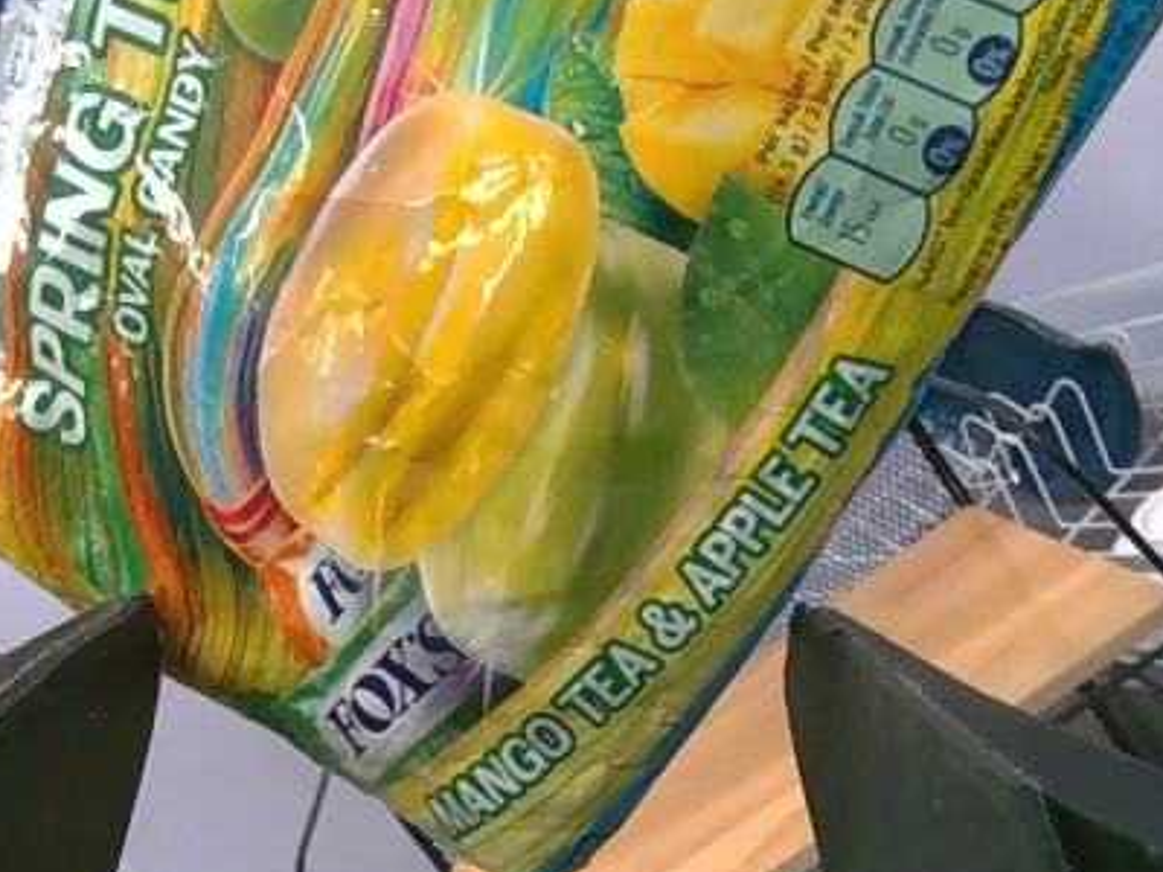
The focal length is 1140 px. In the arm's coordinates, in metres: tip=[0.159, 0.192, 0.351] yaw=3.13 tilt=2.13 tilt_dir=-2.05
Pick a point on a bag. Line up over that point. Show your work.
Bag: at (437, 222)
Going straight down, the gripper lands at: (463, 633)
Gap right in the image ≈ 0.028 m, ignoring height (the point only appears left of the landing spot because of the viewpoint)
Gap up in the image ≈ -0.024 m, ignoring height (the point only appears above the landing spot because of the viewpoint)
Image right, in the arm's axes = (cos(yaw), sin(yaw)) = (cos(3.13), sin(3.13)) = (-1.000, 0.012)
Image up, in the arm's axes = (-sin(yaw), cos(yaw)) = (-0.012, -1.000)
Move = gap right * image right + gap up * image up = 0.028 * (-1.000, 0.012) + (-0.024) * (-0.012, -1.000) = (-0.028, 0.024) m
New position = tip + move = (0.159, 0.192) + (-0.028, 0.024) = (0.131, 0.216) m
Distance to move = sqrt((-0.028)^2 + 0.024^2) = 0.037 m
Lined up before the move (within 0.02 m)? 0.037 >= 0.02, so no
